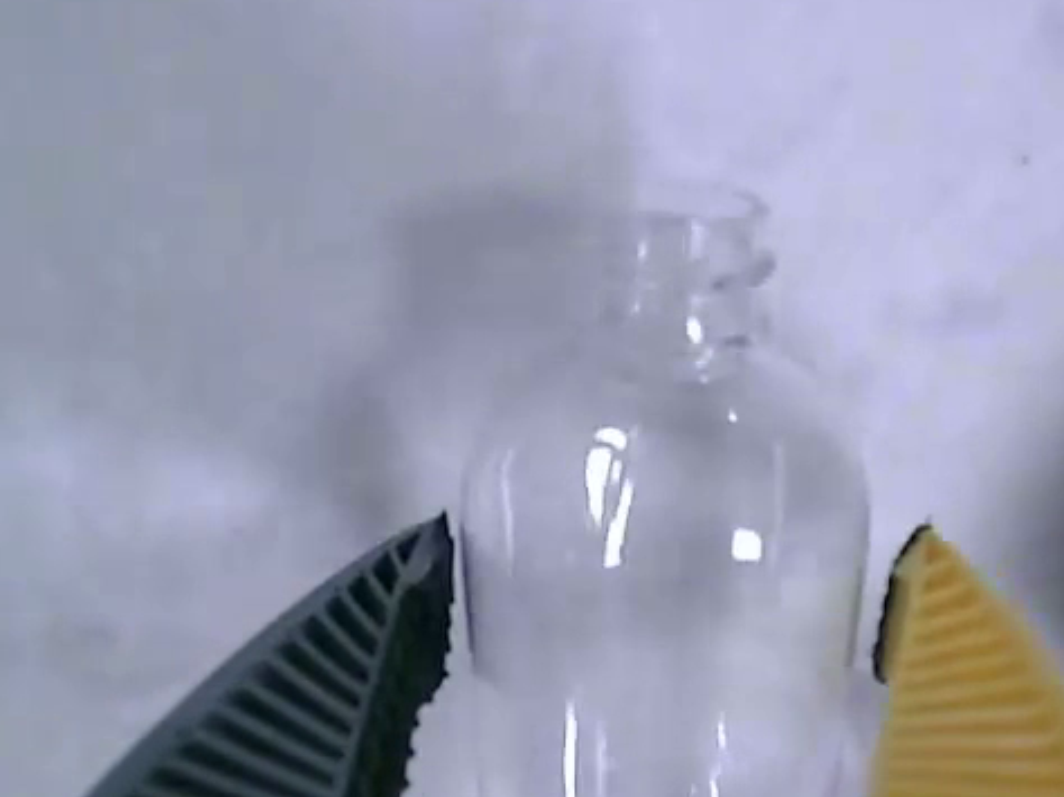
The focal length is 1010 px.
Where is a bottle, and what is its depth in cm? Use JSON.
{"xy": [667, 508], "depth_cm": 12.2}
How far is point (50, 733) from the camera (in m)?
0.141
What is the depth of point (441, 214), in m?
0.115
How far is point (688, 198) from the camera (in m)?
0.115
